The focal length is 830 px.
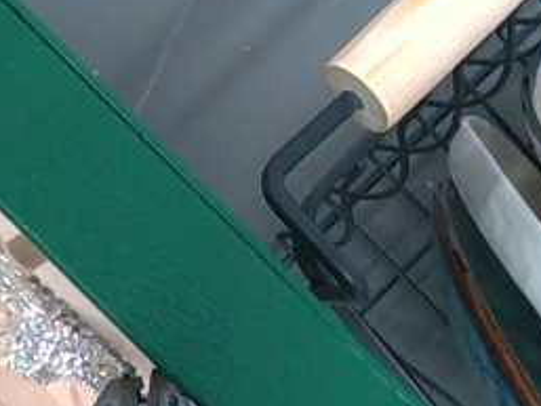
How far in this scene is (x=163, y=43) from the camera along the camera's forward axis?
36.5 centimetres

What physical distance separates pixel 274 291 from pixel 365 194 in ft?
0.70

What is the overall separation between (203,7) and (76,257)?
25.6 cm

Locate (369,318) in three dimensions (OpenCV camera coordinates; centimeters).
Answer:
(4.2, 5.0, 36.0)

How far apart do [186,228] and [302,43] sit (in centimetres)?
25.0

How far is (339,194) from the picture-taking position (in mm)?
333

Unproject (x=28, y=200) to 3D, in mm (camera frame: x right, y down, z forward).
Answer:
(-40, 0, 133)

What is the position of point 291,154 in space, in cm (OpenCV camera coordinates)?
(0.4, -0.9, 16.7)

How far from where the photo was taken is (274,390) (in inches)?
5.44

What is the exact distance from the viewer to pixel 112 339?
0.15 metres

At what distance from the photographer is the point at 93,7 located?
1.184 ft

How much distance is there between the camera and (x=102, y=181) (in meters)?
0.14

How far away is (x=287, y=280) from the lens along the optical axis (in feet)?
0.47

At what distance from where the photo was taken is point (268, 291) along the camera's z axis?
0.468 ft

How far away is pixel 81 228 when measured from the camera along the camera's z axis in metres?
0.14

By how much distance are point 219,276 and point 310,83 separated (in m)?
0.25
